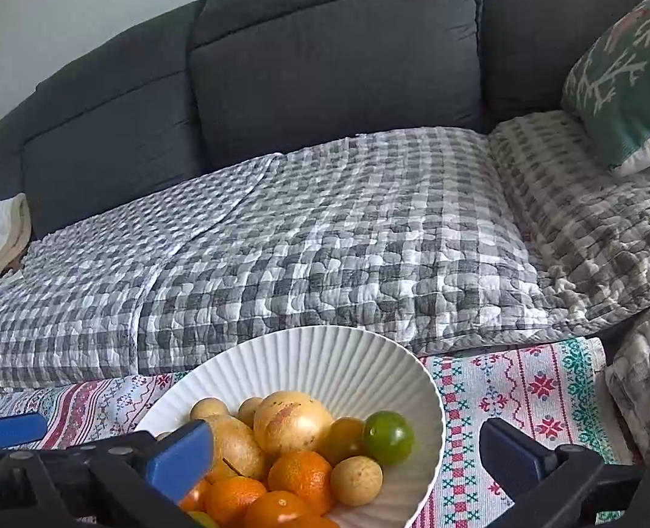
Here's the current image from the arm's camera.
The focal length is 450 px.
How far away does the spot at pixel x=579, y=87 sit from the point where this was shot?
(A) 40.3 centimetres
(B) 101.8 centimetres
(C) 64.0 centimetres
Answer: (A)
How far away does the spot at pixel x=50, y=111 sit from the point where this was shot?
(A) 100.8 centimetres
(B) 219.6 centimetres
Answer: (A)
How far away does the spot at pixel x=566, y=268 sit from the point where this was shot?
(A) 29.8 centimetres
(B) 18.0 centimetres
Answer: (A)
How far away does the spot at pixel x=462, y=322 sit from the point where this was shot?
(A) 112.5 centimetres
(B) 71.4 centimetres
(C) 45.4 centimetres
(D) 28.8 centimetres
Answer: (D)
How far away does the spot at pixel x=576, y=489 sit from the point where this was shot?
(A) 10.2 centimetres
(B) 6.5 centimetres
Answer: (B)
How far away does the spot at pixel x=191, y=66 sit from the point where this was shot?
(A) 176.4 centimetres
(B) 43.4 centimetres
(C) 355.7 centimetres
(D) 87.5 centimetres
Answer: (D)
